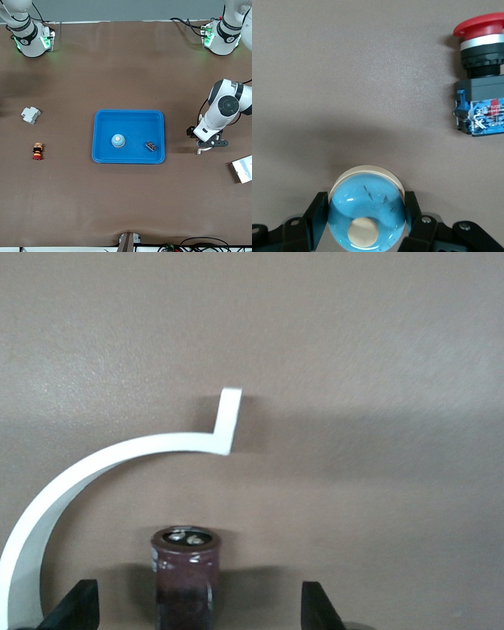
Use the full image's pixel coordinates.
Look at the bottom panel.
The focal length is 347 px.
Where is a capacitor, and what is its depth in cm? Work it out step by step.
Location: (185, 601)
Edges: (156, 603), (214, 603)
Span in pixels = 214 - 156 = 58 px
Physical span ≈ 2.3 cm
Depth = focal length × physical span / span in pixels = 347 × 2.3 / 58 = 13.8 cm
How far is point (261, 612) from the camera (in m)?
0.166
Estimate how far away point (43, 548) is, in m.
0.160
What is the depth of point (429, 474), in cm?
15.3
